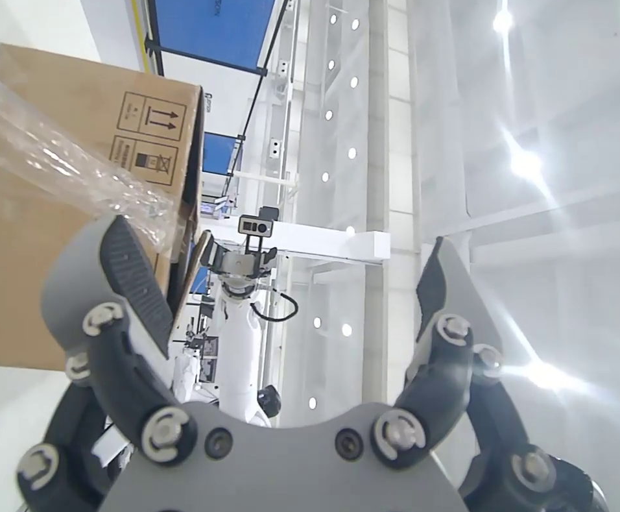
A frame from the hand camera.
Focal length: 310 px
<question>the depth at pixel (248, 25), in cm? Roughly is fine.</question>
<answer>Approximately 231 cm.</answer>
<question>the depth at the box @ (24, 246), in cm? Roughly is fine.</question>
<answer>Approximately 17 cm.</answer>
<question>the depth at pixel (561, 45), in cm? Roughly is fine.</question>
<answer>Approximately 351 cm.</answer>
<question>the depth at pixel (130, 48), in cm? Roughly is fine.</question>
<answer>Approximately 217 cm.</answer>
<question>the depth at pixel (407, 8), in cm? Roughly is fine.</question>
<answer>Approximately 558 cm.</answer>
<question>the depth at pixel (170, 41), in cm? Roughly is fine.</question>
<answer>Approximately 251 cm.</answer>
